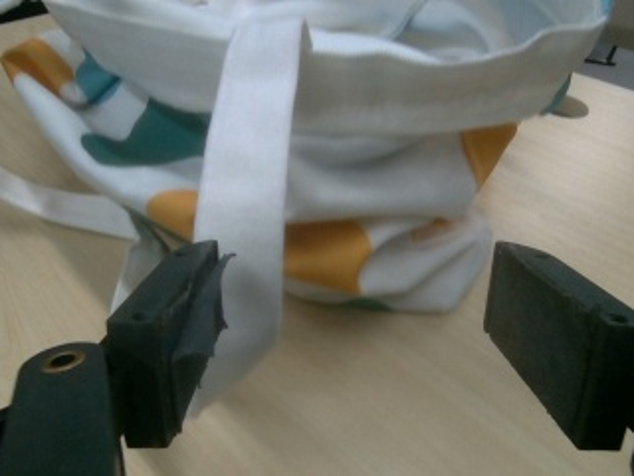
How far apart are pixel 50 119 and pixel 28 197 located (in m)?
0.07

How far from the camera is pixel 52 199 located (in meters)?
0.27

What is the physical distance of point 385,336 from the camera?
0.22 meters

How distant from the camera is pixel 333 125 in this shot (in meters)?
0.16

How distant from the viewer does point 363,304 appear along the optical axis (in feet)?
0.76

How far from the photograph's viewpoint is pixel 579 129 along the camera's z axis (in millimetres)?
374

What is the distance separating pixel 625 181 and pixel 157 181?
331 millimetres

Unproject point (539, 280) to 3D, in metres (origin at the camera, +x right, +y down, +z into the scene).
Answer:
(0.042, 0.008, 0.081)

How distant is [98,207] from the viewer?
0.872 ft

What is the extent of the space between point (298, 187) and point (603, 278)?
0.20 m

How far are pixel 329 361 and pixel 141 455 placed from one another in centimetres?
9.1

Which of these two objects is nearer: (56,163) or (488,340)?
(488,340)

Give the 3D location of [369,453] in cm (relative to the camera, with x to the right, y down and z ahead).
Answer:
(2.2, 9.1, 18.1)

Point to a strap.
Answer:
(246, 199)

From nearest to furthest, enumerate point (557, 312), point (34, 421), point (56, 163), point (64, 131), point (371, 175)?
point (34, 421), point (557, 312), point (371, 175), point (64, 131), point (56, 163)

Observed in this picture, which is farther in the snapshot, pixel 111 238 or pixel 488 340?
pixel 111 238

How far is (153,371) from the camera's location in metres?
0.07

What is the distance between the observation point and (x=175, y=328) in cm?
7.1
